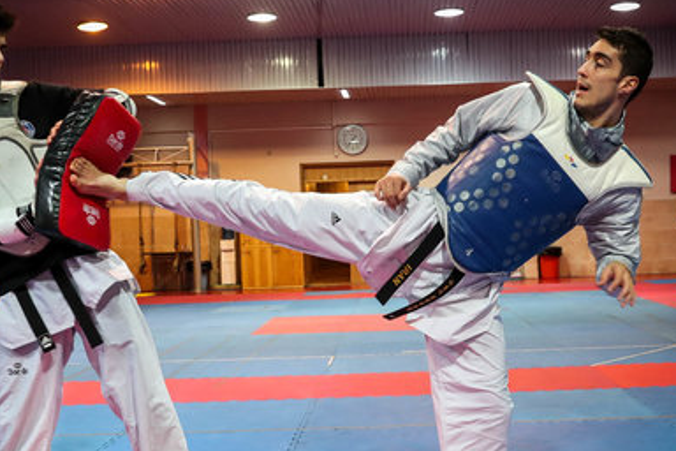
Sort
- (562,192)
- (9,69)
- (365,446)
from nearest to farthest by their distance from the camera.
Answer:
(562,192), (365,446), (9,69)

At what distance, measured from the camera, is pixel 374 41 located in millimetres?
12963

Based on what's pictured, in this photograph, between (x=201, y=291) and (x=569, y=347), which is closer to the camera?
(x=569, y=347)

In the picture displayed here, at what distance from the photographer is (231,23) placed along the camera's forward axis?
1175cm

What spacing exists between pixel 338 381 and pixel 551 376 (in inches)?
62.2

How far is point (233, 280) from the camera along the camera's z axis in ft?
47.9

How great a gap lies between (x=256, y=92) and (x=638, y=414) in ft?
33.0

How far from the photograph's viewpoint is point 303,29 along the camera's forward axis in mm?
12236

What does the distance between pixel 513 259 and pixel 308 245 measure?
2.22 ft

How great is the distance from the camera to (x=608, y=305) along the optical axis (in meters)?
9.81

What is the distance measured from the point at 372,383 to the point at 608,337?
9.59 feet

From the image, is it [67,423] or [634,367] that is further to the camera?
[634,367]

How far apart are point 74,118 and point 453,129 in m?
1.29

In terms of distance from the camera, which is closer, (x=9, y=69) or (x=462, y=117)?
(x=462, y=117)

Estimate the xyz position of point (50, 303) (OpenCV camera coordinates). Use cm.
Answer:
(-94, 26, 246)

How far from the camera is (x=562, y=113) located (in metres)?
2.57

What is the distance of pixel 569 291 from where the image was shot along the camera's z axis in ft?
39.2

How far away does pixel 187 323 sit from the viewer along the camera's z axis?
9589mm

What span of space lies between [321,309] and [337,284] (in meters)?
4.34

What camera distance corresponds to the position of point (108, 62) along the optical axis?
1296cm

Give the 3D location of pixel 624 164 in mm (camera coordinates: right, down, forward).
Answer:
(976, -206, 2632)

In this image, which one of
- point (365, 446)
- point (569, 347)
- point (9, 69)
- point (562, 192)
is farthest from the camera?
point (9, 69)

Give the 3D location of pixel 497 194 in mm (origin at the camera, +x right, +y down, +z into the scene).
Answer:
(514, -98, 2474)
